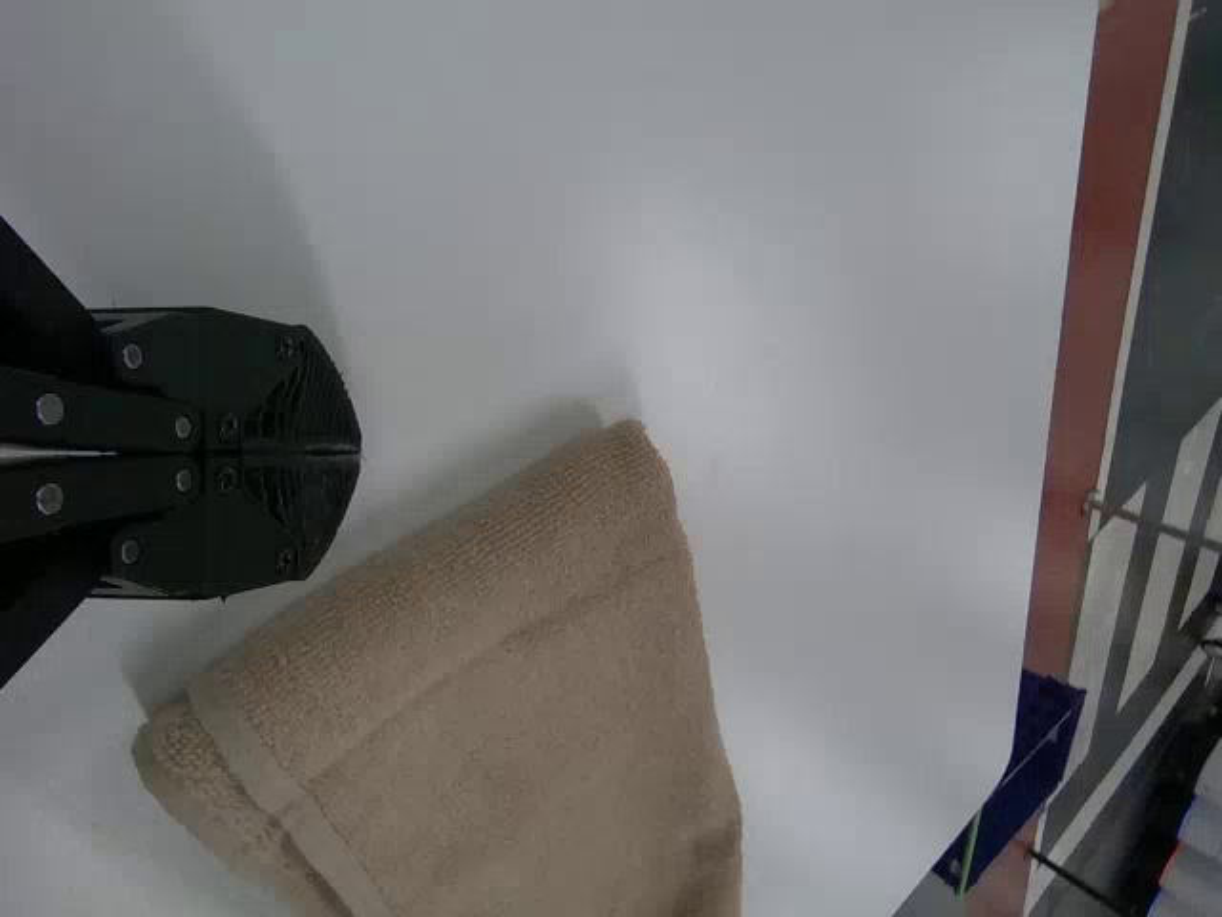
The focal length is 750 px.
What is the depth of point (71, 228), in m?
0.163
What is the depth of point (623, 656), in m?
0.282
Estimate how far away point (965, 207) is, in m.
0.378
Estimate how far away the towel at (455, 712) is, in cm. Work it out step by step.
True size ≈ 20.3 cm
Opposite edges: (139, 774), (707, 663)
Apparent size = √((707 - 139)² + (774 - 663)²) = 579 px
Distance = focal length · true size / apparent size = 750 · 20.3 / 579 = 26.3 cm
